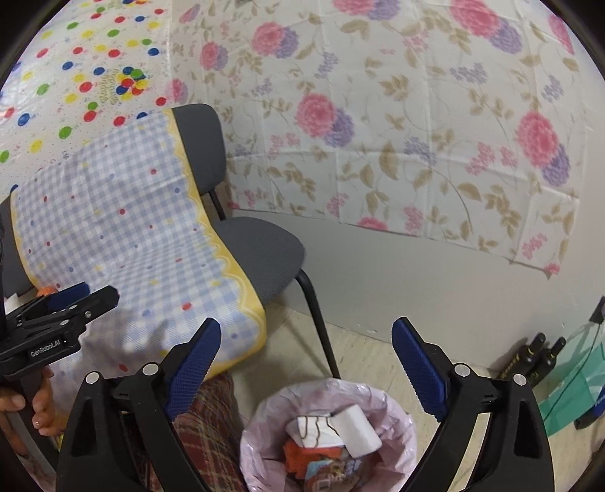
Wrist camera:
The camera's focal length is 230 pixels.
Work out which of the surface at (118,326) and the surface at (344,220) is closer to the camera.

surface at (118,326)

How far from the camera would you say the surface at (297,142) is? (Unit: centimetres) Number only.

53.3

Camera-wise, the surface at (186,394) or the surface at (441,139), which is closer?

surface at (186,394)

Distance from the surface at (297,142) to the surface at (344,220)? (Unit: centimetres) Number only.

23.4

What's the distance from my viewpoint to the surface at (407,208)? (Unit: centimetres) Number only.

47.2

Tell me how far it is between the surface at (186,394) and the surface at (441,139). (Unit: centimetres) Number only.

50.8

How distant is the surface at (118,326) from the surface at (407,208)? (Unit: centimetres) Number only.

58.5

